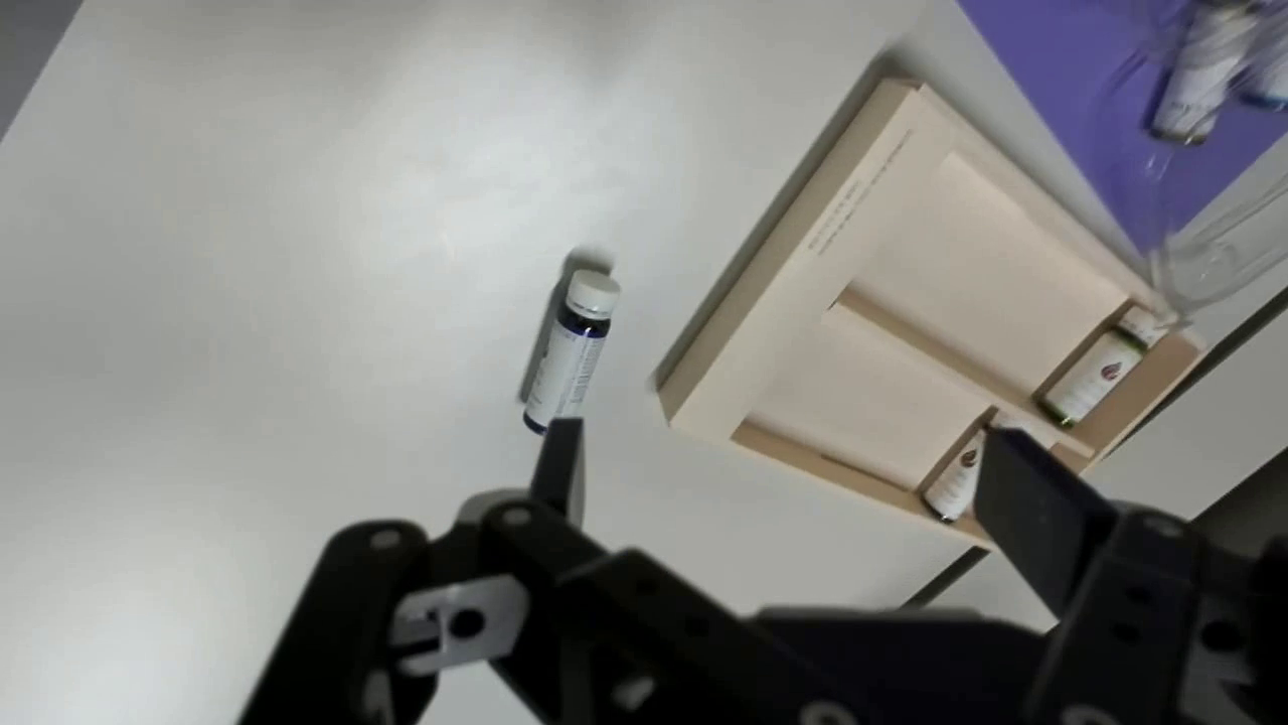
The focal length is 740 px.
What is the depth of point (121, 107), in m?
0.26
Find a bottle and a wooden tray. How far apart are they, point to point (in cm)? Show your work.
Bottle: at (579, 328), depth ≈ 33.4 cm
Wooden tray: at (928, 293), depth ≈ 39.8 cm
Difference across the image ≈ 18.3 cm
Depth difference = 39.8 - 33.4 = 6.4 cm
Distance = sqrt(difference across the image^2 + depth difference^2) = sqrt(18.3^2 + 6.4^2) = 19.4 cm
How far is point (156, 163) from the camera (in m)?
0.27
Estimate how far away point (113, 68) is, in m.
0.25
